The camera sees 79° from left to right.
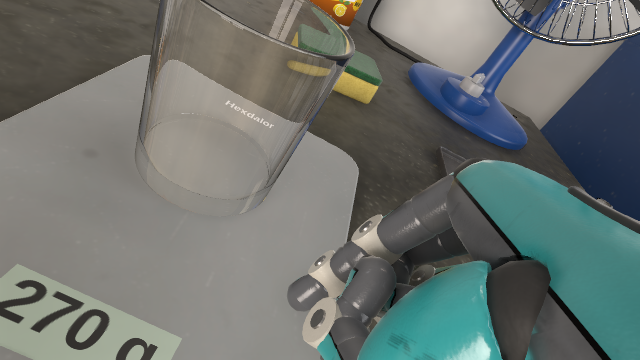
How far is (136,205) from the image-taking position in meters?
0.171

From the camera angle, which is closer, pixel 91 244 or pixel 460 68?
pixel 91 244

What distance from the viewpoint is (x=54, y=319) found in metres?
0.124

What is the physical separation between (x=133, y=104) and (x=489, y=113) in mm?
480

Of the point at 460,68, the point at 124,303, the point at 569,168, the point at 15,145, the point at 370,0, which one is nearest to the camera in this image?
the point at 124,303

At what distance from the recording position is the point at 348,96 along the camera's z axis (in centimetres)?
42.6

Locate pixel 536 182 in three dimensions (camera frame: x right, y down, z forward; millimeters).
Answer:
(38, 0, 69)

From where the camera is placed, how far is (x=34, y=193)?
0.153m

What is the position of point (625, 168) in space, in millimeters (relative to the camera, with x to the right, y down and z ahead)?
(456, -17, 585)

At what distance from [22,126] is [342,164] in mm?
181

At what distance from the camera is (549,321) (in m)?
0.046

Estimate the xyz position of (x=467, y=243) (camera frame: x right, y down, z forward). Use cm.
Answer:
(2.6, 1.1, 6.8)

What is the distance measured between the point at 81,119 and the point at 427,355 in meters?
0.201

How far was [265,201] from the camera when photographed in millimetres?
211

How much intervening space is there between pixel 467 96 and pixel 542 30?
35.0cm

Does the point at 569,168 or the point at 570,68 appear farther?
the point at 570,68

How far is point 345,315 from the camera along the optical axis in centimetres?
8.5

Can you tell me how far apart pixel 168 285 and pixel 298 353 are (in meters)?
0.057

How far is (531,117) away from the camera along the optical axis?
2.713ft

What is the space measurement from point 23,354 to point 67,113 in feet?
0.398

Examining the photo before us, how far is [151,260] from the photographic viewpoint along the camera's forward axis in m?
0.155

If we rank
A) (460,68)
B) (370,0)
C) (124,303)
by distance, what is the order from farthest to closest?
(460,68), (370,0), (124,303)

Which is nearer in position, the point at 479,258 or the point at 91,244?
the point at 479,258
